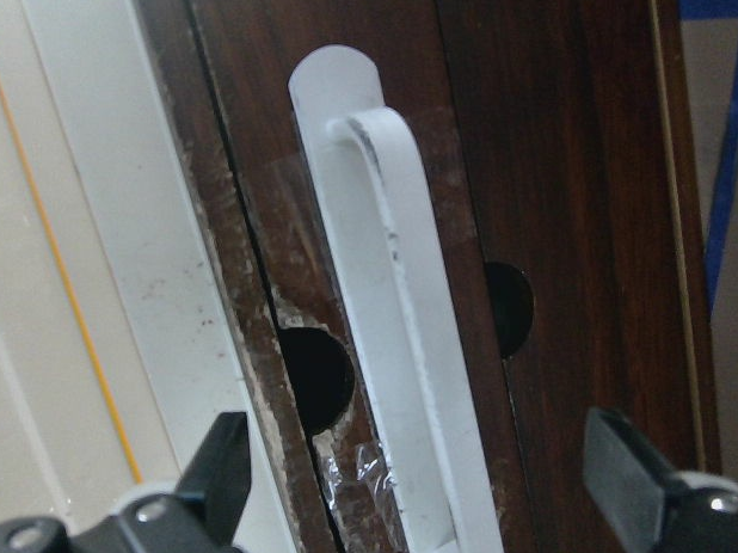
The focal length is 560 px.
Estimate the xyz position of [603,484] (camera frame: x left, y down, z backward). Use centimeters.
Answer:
(-5.3, 4.7, -12.6)

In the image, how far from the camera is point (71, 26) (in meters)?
0.152

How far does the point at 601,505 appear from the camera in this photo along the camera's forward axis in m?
0.128

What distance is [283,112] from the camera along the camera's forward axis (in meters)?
0.173

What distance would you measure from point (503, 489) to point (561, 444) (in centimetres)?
3.2

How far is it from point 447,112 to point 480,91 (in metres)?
0.016

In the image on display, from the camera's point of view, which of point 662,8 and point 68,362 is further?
point 662,8

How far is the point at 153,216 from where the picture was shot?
0.544 feet

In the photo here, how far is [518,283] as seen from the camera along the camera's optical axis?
0.214 metres

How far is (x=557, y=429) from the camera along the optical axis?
0.751 ft

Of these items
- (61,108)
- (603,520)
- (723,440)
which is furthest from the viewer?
(723,440)

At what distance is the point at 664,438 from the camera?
0.253 meters

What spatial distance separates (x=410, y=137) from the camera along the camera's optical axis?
0.499ft

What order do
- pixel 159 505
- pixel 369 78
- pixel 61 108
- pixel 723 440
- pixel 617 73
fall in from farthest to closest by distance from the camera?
pixel 723 440
pixel 617 73
pixel 369 78
pixel 61 108
pixel 159 505

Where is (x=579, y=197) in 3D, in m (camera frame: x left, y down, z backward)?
(-0.083, -0.031, -0.218)

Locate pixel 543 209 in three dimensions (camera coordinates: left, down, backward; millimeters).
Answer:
(-67, -26, -213)

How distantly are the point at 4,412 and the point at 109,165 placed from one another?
76 mm

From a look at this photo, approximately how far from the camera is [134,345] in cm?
16.8

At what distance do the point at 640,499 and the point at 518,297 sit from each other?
0.113 metres

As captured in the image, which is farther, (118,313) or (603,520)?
(603,520)

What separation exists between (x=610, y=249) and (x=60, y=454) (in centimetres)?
20.9

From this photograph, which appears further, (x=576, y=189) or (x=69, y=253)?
(x=576, y=189)

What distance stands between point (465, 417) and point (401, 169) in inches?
2.98
